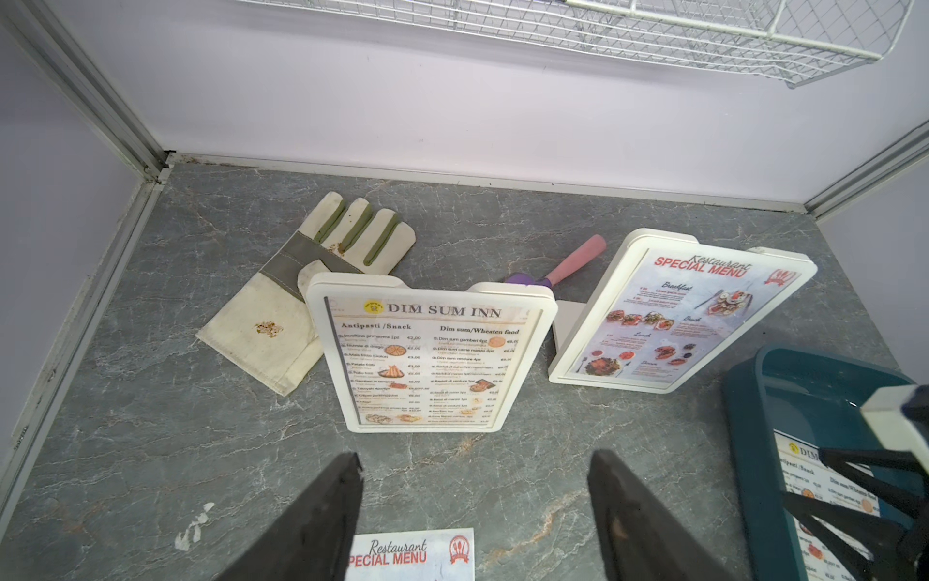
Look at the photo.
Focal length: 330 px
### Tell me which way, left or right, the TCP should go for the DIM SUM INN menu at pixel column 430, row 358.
Going by the photo, left.

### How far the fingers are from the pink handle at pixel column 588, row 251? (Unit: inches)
Distance is 17.0 inches.

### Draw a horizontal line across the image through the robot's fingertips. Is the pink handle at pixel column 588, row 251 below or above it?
In the image, the pink handle at pixel column 588, row 251 is above the robot's fingertips.

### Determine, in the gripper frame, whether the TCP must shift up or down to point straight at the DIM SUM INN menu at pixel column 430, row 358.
It's down.

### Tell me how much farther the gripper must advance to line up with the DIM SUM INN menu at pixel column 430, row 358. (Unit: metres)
0.150 metres or so.

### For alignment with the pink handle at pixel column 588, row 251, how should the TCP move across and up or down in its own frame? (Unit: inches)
It's 6.9 inches to the right and 3.3 inches down.

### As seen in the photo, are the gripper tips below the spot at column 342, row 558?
No.

